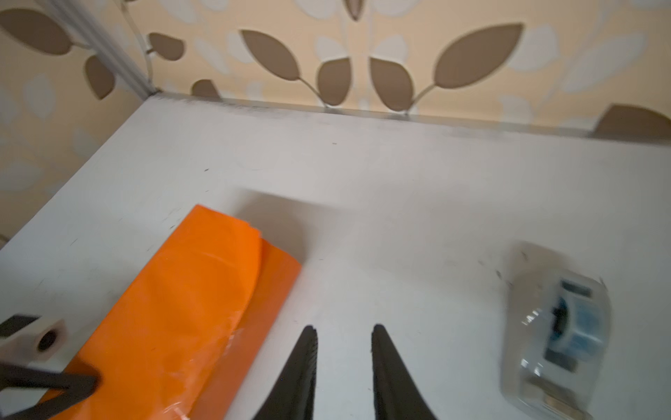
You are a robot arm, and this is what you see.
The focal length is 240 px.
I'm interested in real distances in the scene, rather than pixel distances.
Point (244,164) and point (115,260) sit about 237 millimetres from each other.
Between point (189,85) and point (244,164), the object deeper in the scene is point (189,85).
As far as I can tell, point (501,358) is 228 millimetres from the camera.
